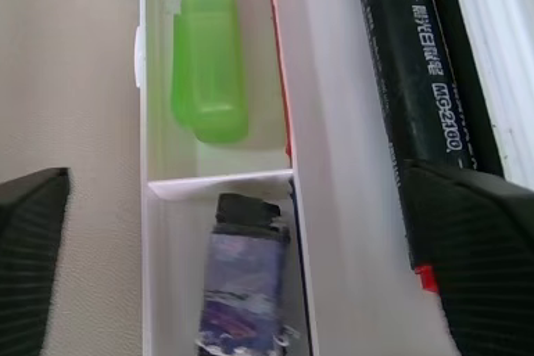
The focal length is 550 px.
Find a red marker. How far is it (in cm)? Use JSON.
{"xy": [401, 51], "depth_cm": 14.2}
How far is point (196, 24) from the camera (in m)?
0.141
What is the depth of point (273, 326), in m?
0.120
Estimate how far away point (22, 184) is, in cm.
8.9
